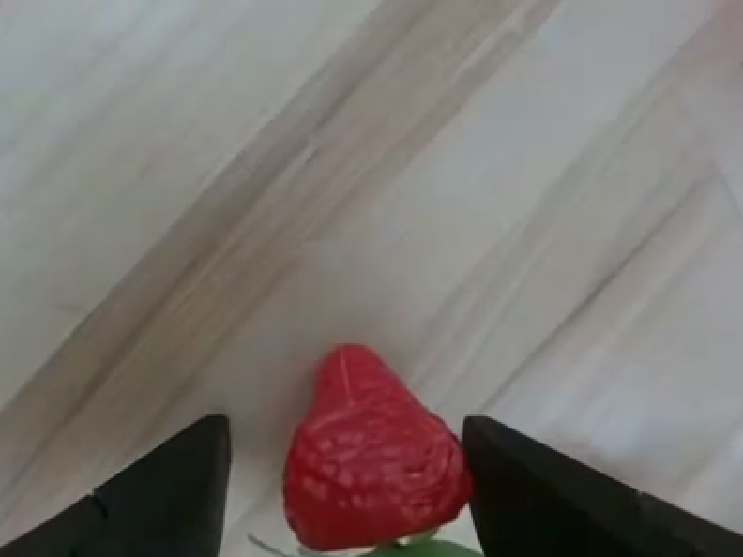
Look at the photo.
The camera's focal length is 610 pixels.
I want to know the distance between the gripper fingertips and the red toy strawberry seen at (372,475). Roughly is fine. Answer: Approx. 2 centimetres.
